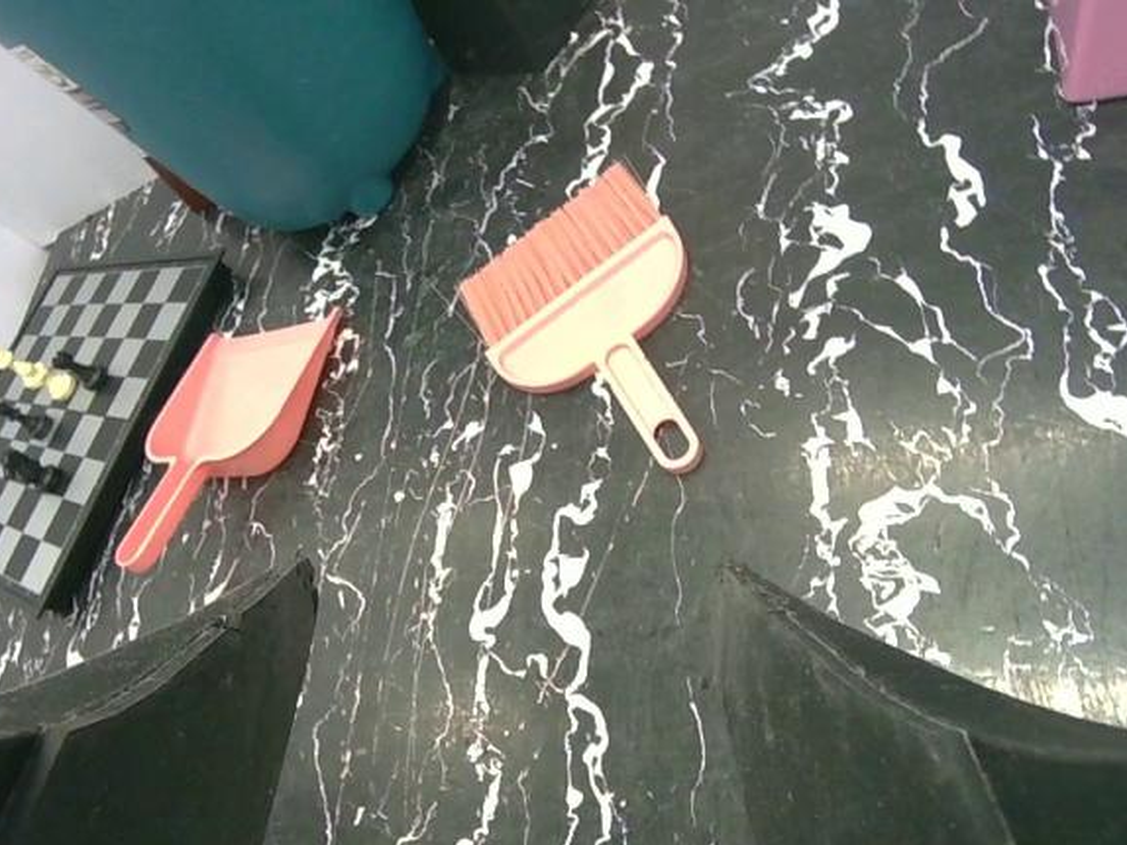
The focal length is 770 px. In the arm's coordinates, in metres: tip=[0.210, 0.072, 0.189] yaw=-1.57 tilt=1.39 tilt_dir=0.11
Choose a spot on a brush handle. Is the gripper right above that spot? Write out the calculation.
Brush handle: at (627, 372)
Spot straight below the gripper: (766, 730)
Error right in the picture ≈ -0.041 m
Error up in the picture ≈ 0.173 m
Picture right, in the arm's axes = (cos(yaw), sin(yaw)) = (cos(-1.57), sin(-1.57)) = (0.001, -1.000)
Picture up, in the arm's axes = (-sin(yaw), cos(yaw)) = (1.000, 0.001)
Move = error right × picture right + error up × picture up = -0.041 × (0.001, -1.000) + 0.173 × (1.000, 0.001) = (0.173, 0.041) m
New position = tip + move = (0.210, 0.072) + (0.173, 0.041) = (0.383, 0.113) m
Distance to move = √(0.173² + 0.041²) = 0.178 m
Lined up (within 0.02 m)? 0.178 ≥ 0.02, so no
